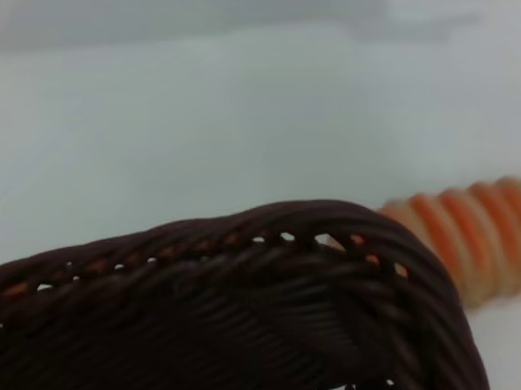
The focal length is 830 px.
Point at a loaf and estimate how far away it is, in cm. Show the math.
Location: (501, 234)
Edges: (483, 182), (510, 296)
Span in pixels = sqrt((510 - 483)**2 + (296 - 182)**2) = 117 px
Real span ~ 5.9 cm
Depth = focal length * real span / span in pixels = 830 * 5.9 / 117 = 41.9 cm
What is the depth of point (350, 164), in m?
0.48
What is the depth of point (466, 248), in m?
0.40
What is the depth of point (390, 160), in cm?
48.1
